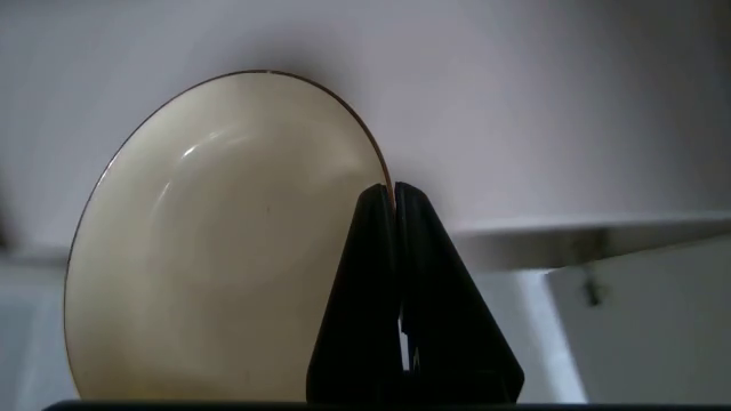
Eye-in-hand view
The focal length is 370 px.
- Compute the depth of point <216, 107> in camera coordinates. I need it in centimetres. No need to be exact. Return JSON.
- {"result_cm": 18}
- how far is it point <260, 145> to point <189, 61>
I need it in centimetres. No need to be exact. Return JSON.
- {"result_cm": 12}
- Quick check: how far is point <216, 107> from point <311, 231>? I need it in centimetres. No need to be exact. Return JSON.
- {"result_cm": 8}
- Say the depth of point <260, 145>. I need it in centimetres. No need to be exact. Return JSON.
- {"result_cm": 18}
